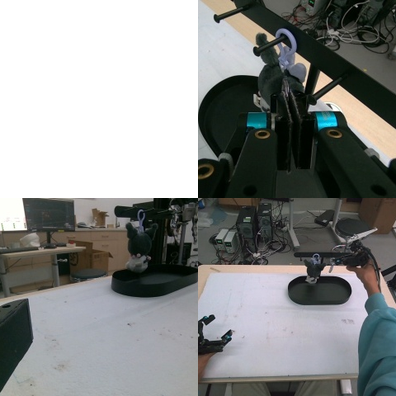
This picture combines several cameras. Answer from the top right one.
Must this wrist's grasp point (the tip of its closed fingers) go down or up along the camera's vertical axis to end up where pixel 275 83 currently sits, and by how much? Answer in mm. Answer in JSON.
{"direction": "up", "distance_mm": 24}

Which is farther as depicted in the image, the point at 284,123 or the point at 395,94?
the point at 395,94

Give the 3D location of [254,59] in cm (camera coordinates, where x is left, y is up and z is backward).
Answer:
(9.6, 8.9, -39.5)

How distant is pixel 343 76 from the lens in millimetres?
152

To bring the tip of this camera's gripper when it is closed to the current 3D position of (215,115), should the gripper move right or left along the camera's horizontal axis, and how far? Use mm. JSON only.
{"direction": "left", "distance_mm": 139}

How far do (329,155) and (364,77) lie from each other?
0.308ft

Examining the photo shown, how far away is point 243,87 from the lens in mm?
348

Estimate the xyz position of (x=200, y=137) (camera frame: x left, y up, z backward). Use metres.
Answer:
(0.164, -0.066, -0.286)

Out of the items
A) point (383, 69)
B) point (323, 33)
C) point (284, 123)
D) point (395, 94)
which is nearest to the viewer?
point (284, 123)

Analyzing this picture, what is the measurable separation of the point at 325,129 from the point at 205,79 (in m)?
0.34

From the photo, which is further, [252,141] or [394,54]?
[394,54]

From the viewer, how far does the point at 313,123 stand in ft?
0.27

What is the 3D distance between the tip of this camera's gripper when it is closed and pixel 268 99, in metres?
0.12

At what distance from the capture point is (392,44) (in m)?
1.53

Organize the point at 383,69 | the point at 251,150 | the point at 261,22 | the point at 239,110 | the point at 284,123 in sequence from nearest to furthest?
the point at 251,150 → the point at 284,123 → the point at 261,22 → the point at 239,110 → the point at 383,69

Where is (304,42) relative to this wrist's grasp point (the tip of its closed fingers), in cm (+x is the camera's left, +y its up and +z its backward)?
(-1.6, 5.8, -5.3)

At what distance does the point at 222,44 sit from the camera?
1.348 feet

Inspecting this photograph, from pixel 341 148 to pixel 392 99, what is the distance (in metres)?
0.09

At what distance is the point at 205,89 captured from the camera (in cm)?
33.7

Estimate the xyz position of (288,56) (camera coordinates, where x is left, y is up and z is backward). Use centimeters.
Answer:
(1.0, 4.4, -18.9)

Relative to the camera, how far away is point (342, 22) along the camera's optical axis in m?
1.51

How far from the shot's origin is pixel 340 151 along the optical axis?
64mm

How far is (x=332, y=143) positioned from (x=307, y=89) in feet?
0.53

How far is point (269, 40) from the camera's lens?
1.521 feet

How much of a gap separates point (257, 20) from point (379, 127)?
11.83 inches

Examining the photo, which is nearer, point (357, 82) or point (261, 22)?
point (357, 82)

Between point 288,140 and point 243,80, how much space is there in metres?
0.28
